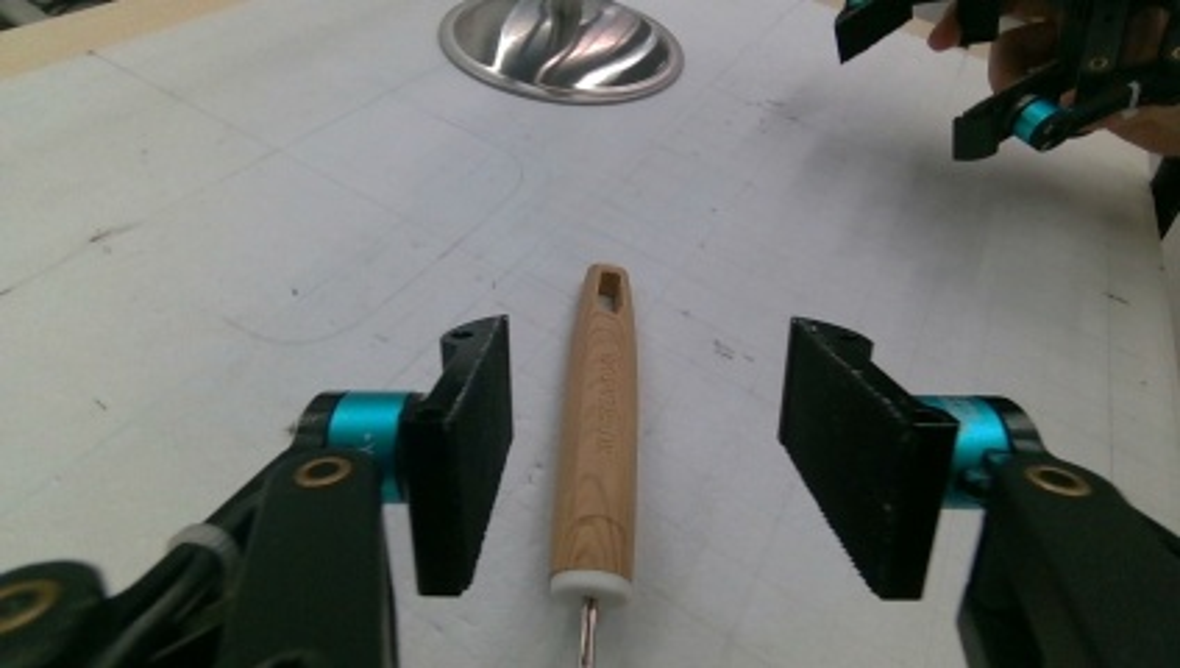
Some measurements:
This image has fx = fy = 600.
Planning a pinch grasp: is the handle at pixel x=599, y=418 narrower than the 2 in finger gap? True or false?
true
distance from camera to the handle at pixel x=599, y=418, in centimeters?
17.2
